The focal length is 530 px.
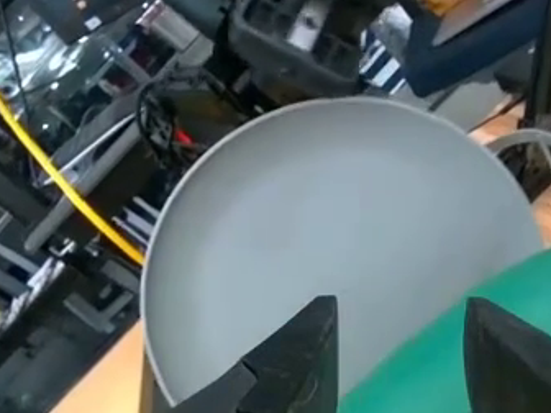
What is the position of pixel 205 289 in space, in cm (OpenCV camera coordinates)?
(-4.4, 5.5, 35.2)

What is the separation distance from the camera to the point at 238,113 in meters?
0.396

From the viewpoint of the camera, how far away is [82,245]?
2.657ft

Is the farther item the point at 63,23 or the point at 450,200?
the point at 63,23

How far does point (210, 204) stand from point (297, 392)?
0.927 feet

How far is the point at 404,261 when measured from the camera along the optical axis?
0.346 metres

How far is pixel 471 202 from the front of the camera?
13.28 inches

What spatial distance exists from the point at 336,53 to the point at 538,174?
1.064 ft

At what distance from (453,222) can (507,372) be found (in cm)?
27.7

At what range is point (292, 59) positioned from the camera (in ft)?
0.738

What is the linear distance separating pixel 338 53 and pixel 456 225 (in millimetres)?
157

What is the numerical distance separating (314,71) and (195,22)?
0.136 meters

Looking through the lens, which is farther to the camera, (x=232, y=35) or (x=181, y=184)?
(x=181, y=184)

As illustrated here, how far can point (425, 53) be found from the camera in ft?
4.582

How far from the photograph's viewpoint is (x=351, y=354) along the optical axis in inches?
13.67

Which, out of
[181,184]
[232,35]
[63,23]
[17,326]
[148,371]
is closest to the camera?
[232,35]

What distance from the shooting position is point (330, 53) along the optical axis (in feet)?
0.782

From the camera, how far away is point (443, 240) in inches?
13.48

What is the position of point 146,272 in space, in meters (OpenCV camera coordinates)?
(-0.079, 0.042, 0.340)

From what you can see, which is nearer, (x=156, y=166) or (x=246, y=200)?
(x=246, y=200)

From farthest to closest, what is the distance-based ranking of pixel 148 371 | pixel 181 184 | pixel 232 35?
pixel 148 371
pixel 181 184
pixel 232 35

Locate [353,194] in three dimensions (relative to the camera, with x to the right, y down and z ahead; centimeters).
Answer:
(5.2, -0.8, 34.6)

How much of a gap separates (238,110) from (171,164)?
0.240 m
